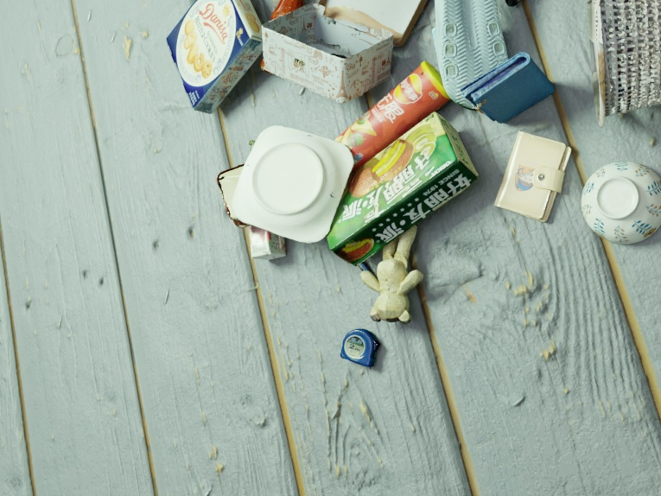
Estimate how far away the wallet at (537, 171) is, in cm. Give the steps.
Edge pixels: (547, 138), (522, 215)
Actual span across the line of sight: about 11.6 cm
Span in the image = sqrt((547 - 522)^2 + (215 - 138)^2) = 81 px
Focal length: about 790 px
Depth = focal length * actual span / span in the image = 790 * 11.6 / 81 = 113.1 cm
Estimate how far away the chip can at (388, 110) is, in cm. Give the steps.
Edge pixels: (351, 151), (440, 77)
Actual span across the line of sight: about 17.9 cm
Span in the image = sqrt((440 - 351)^2 + (151 - 77)^2) = 116 px
Depth = focal length * actual span / span in the image = 790 * 17.9 / 116 = 121.9 cm
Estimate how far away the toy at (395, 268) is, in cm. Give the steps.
Edge pixels: (408, 230), (407, 322)
Actual span across the line of sight: about 13.8 cm
Span in the image = sqrt((408 - 407)^2 + (322 - 230)^2) = 92 px
Depth = focal length * actual span / span in the image = 790 * 13.8 / 92 = 118.5 cm
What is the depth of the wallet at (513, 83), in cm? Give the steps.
Edge pixels: (478, 110), (541, 70)
Actual span across the line of sight: about 10.4 cm
Span in the image = sqrt((541 - 478)^2 + (110 - 70)^2) = 75 px
Depth = focal length * actual span / span in the image = 790 * 10.4 / 75 = 109.5 cm
